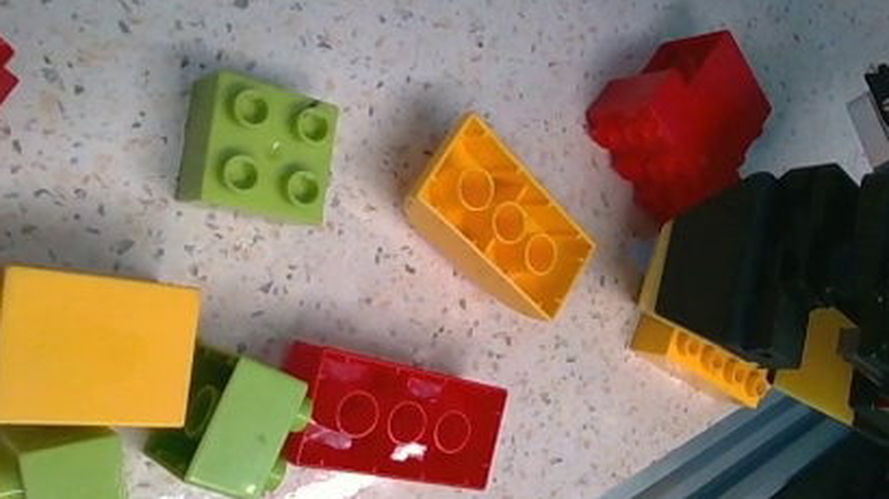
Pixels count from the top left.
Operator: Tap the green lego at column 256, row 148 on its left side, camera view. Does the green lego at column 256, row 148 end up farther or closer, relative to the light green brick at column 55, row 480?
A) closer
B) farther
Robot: B
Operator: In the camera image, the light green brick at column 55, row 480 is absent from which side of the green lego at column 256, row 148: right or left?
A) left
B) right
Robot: B
